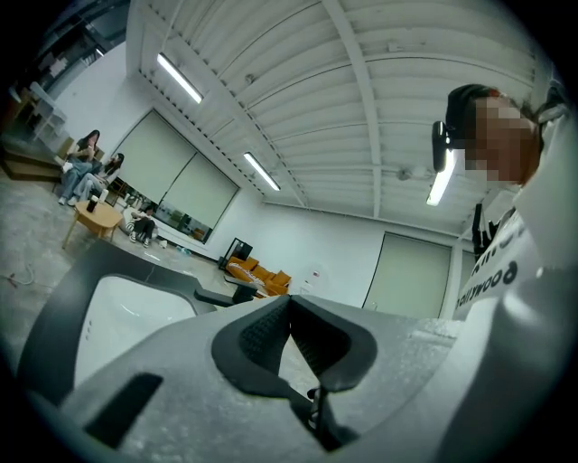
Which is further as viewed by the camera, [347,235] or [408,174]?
[347,235]

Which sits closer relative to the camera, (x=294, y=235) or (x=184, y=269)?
(x=184, y=269)

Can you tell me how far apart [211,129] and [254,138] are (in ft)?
4.933

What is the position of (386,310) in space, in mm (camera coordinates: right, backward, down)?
(1825, -2036, 1562)

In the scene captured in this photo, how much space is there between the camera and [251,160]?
8.236 feet

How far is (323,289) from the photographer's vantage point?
2731mm

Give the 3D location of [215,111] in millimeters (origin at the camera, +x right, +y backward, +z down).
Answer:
(-1490, -2040, -2344)

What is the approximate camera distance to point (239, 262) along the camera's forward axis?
368.4 centimetres

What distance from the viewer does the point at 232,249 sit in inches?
160.10

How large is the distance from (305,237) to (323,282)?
4.077ft

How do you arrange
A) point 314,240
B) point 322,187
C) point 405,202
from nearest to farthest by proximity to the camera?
point 405,202 < point 322,187 < point 314,240

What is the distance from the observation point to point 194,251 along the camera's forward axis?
136.28 inches

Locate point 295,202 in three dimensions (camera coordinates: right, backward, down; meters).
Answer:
(0.184, -4.043, -0.786)

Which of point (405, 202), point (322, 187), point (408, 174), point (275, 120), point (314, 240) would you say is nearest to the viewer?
point (408, 174)

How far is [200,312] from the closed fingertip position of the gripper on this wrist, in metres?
0.473

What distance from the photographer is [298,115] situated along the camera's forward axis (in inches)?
64.32

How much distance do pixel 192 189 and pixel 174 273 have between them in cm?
369.2

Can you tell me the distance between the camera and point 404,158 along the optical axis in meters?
1.440

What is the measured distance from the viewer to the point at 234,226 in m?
4.315

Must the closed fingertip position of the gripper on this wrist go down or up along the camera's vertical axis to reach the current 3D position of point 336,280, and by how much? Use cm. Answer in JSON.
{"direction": "down", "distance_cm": 106.2}

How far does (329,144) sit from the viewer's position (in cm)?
189.5

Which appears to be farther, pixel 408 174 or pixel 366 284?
pixel 366 284

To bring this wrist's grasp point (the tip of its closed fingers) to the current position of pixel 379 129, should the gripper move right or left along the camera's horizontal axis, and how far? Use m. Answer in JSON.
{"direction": "right", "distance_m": 1.116}

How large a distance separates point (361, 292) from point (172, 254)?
160.86 inches

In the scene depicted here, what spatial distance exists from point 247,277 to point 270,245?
119.8cm

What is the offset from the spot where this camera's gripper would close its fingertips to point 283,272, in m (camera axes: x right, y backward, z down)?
(-0.163, -3.052, 1.007)

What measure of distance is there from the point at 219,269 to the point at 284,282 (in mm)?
1933
